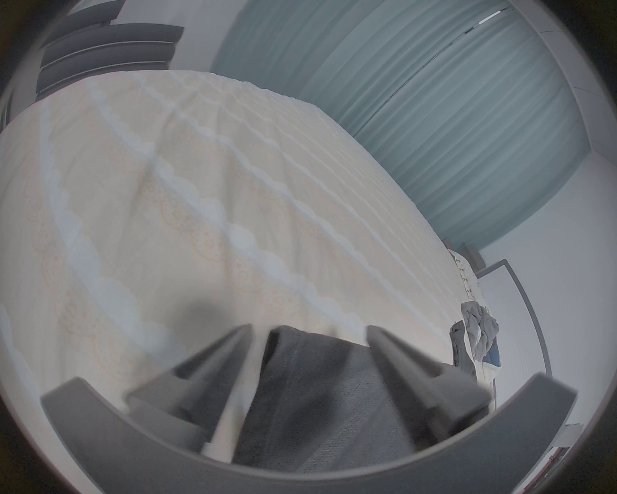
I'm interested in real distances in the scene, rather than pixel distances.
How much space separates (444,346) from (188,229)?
0.410 meters

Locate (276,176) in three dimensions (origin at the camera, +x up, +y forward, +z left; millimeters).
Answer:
(76, 169, 34)

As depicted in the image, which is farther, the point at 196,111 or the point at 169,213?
the point at 196,111

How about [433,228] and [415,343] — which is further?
[433,228]

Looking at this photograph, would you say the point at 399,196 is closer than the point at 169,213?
No

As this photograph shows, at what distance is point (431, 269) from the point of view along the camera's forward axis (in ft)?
1.304

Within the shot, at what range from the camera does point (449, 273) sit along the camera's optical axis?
0.619 metres

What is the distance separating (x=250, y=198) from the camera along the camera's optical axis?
130 millimetres

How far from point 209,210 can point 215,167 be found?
0.050 metres

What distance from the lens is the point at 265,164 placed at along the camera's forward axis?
0.554ft

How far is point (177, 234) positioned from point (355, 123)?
141.9 cm

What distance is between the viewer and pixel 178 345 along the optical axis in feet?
0.187

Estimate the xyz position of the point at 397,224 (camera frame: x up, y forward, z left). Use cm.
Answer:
(5.5, 37.4, -21.7)

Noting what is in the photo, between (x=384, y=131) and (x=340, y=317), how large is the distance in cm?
140.2

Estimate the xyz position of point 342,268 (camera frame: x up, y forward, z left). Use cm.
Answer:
(-2.1, 15.6, -3.3)

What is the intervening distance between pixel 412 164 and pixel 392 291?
135.4 centimetres

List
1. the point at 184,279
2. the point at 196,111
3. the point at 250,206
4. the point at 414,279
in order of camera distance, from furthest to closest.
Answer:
the point at 414,279 → the point at 196,111 → the point at 250,206 → the point at 184,279

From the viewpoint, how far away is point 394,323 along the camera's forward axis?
0.164 m

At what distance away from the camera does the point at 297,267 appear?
0.406ft

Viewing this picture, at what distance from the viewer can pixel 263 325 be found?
87 mm

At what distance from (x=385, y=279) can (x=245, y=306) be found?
175mm

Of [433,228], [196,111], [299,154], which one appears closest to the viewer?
[196,111]

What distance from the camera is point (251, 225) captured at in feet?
0.384
